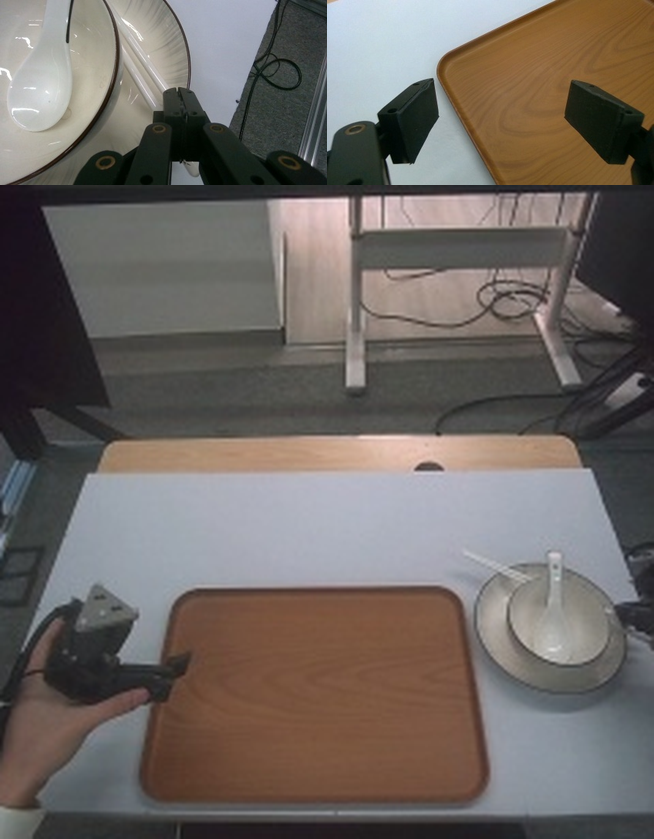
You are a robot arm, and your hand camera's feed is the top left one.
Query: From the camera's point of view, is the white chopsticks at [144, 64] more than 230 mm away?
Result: Nope
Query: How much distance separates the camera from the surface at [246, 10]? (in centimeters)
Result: 18.0 cm
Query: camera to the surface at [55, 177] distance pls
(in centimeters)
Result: 11.4 cm
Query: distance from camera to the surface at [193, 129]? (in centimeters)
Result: 7.8 cm
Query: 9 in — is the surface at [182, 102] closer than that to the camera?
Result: Yep
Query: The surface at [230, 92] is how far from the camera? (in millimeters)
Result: 159 mm
